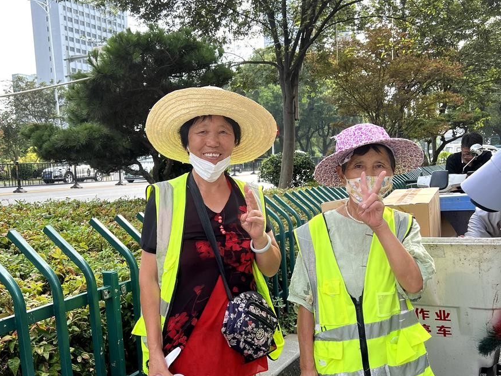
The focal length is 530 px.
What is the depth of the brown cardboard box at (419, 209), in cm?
312.7
